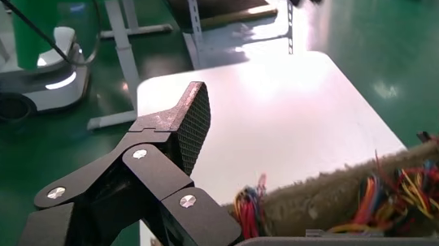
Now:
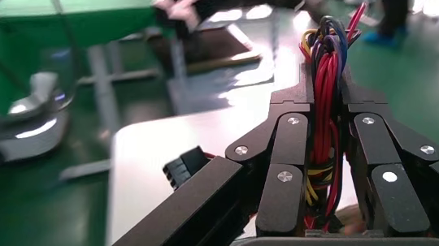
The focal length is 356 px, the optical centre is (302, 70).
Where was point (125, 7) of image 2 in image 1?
out of view
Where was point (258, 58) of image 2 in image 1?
[274, 12]
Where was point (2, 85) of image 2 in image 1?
[24, 39]
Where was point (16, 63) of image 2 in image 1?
[37, 17]
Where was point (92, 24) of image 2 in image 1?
out of view
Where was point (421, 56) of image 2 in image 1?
out of view
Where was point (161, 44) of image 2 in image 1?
out of view
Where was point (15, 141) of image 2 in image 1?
[43, 92]
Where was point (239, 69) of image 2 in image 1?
[254, 23]
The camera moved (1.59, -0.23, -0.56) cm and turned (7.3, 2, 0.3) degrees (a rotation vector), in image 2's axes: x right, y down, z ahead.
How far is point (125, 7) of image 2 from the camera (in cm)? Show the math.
In image 1: out of view, so can't triangulate
Estimated depth ≈ 127.9 cm
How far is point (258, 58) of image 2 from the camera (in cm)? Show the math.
In image 1: (274, 12)
Lens distortion: small
Without the rotation = (274, 12) rotated by (-7.3, -2, -0.3) degrees = (262, 58)
Disparity in x = 262 − 258 = 4 px, too small to triangulate
Estimated depth ≈ 186.7 cm
